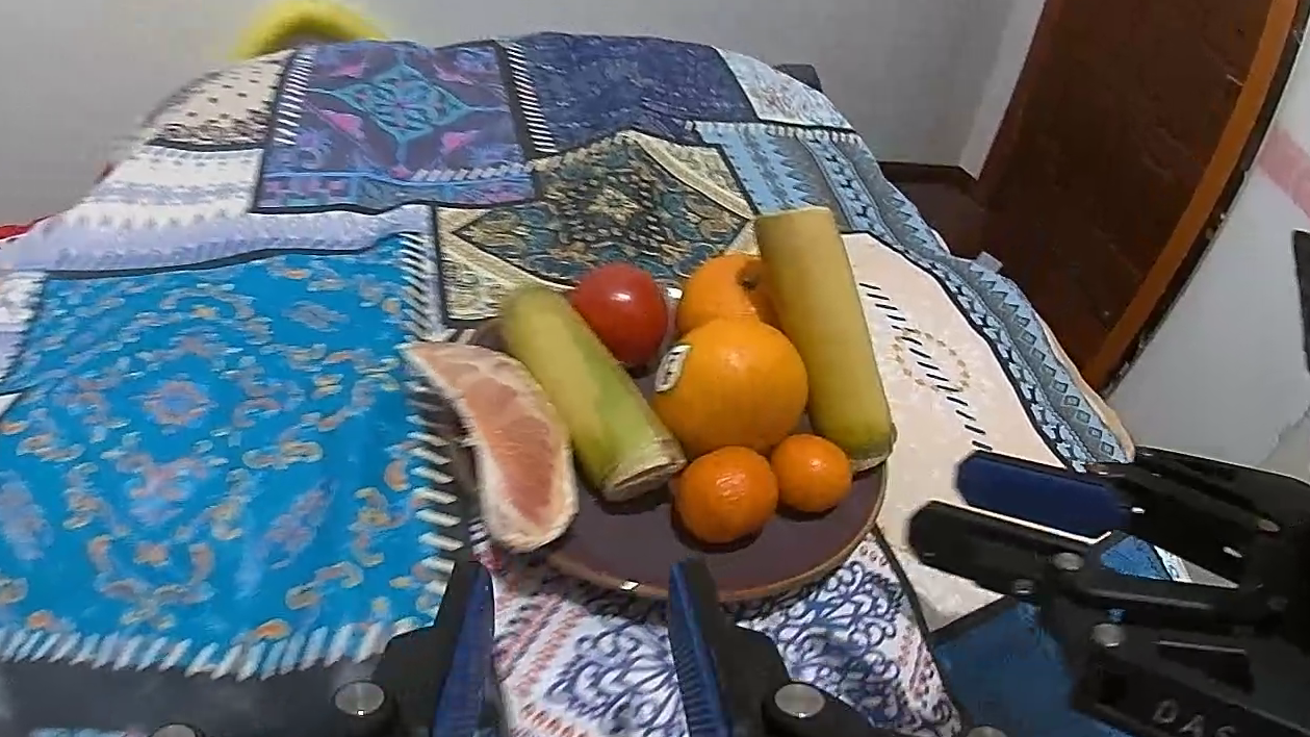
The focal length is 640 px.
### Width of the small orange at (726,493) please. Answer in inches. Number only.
1.5

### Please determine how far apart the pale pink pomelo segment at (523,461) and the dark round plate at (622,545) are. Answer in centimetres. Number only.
4.9

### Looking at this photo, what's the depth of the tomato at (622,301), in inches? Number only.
11.2

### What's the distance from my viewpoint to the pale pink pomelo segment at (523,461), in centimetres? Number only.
21.5

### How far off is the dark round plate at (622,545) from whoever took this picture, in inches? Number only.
9.0

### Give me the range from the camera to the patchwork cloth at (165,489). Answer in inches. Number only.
8.6

